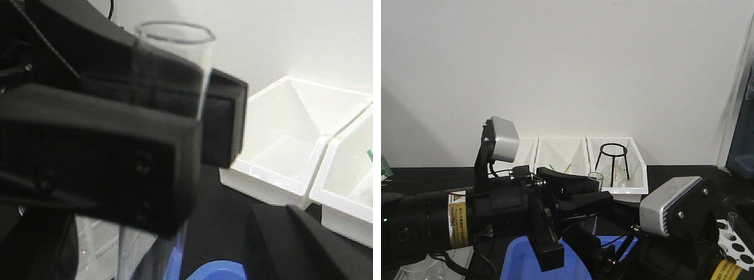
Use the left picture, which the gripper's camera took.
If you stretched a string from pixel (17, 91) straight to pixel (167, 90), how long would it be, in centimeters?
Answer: About 3.5 centimeters, straight-line.
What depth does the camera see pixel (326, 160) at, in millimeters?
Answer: I'd say 557 millimeters.
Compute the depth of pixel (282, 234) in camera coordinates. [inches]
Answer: Estimated at 4.0 inches.
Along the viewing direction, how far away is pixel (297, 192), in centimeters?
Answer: Looks like 55.8 centimeters.
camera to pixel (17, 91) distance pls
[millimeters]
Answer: The depth is 85 millimeters.
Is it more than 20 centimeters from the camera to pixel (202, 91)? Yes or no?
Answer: No
